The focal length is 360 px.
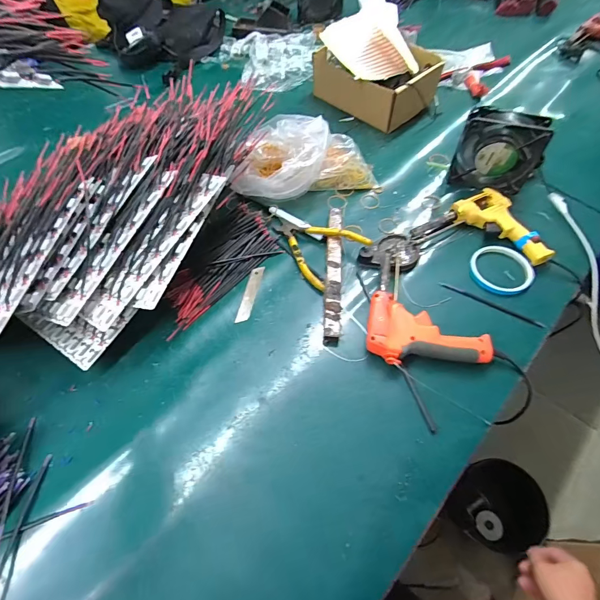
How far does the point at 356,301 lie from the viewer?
51.1cm

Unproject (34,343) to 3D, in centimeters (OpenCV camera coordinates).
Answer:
(-34.6, 5.6, 46.9)

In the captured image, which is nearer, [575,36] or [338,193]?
[338,193]

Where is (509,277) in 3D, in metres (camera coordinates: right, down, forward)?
(0.304, -0.032, 0.523)

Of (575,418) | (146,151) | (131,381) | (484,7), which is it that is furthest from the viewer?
(575,418)

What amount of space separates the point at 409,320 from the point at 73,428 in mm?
425

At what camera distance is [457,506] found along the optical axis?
3.113 feet

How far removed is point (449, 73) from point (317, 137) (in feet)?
1.470

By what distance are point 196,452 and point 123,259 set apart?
0.802 ft

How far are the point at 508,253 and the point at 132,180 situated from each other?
546 millimetres

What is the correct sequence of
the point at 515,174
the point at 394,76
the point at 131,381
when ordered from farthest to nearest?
the point at 394,76, the point at 515,174, the point at 131,381

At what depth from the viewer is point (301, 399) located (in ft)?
1.437

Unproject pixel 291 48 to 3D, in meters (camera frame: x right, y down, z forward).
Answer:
(-0.021, -0.599, 0.860)

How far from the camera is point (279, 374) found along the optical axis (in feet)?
1.501

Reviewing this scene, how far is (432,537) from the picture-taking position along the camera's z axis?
0.925 metres

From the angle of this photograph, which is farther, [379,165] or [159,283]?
[379,165]

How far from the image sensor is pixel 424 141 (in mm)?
676

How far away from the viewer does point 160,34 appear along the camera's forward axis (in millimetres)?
807

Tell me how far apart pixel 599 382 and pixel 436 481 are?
1036 mm

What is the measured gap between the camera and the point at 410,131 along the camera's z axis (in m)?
0.706

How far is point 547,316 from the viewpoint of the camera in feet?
1.573

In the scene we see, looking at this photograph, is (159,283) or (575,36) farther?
(575,36)

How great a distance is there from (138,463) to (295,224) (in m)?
0.388
